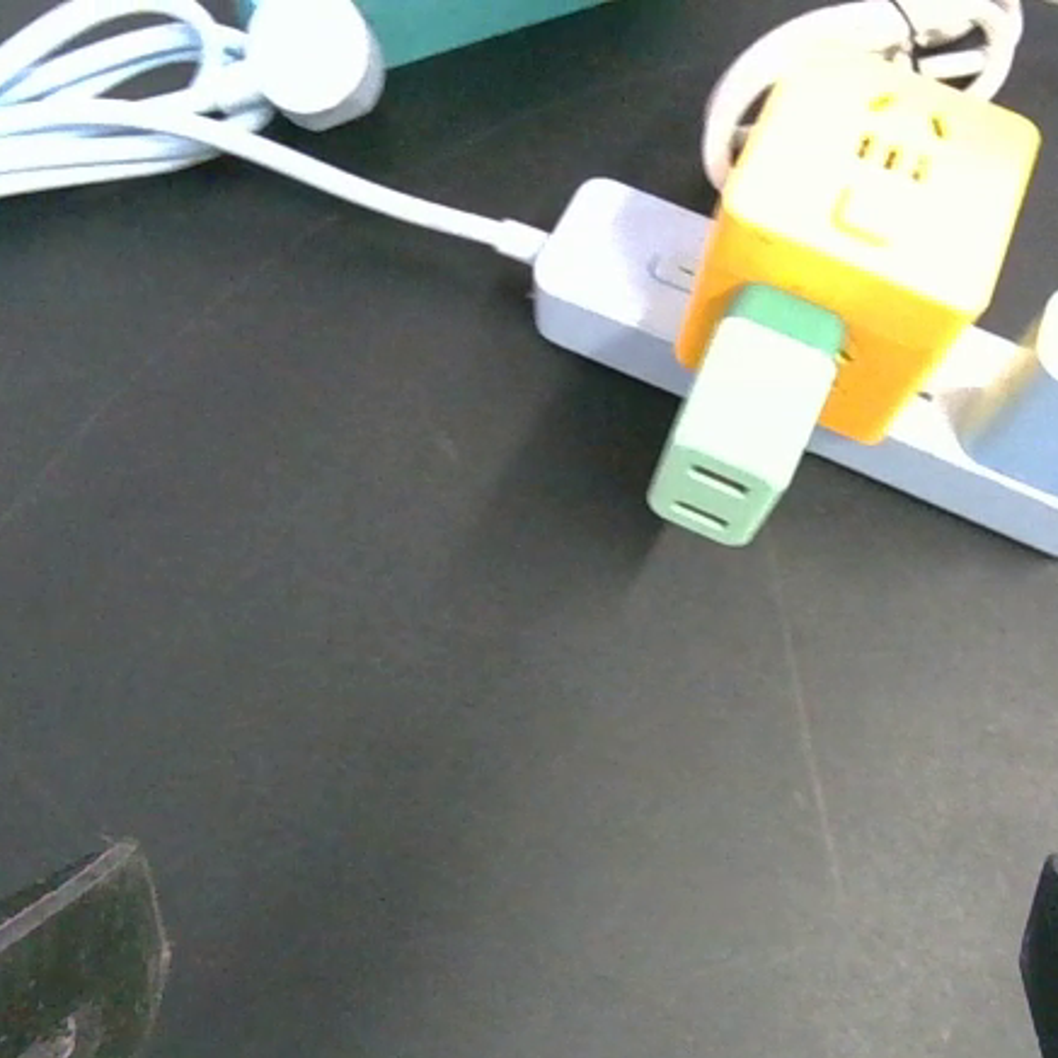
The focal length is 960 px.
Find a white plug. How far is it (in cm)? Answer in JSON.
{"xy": [315, 59], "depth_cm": 27.0}
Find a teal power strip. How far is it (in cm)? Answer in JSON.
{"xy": [429, 37], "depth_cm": 31.2}
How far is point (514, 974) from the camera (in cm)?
22.2
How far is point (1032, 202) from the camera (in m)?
0.32
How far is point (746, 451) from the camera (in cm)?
19.4
